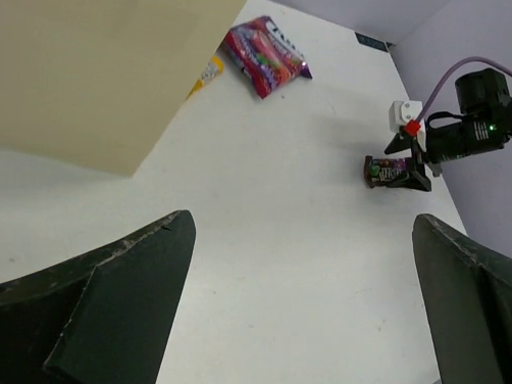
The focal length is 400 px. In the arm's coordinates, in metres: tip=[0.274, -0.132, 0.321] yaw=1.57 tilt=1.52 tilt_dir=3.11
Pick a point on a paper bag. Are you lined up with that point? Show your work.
Paper bag: at (104, 49)
Going straight down, the gripper lands at: (89, 356)
Gap right in the image: about -0.086 m (measured parallel to the ground, though from here the point appears right of the landing spot)
Gap up in the image: about 0.144 m
Image right, in the arm's axes = (cos(yaw), sin(yaw)) = (cos(1.57), sin(1.57)) = (0.001, 1.000)
Image up, in the arm's axes = (-sin(yaw), cos(yaw)) = (-1.000, 0.001)
Move = gap right * image right + gap up * image up = -0.086 * (0.001, 1.000) + 0.144 * (-1.000, 0.001) = (-0.144, -0.086) m
New position = tip + move = (0.274, -0.132) + (-0.144, -0.086) = (0.130, -0.218) m
Distance to move = sqrt((-0.144)^2 + (-0.086)^2) = 0.168 m
Lined up (within 0.02 m)? 0.168 >= 0.02, so no
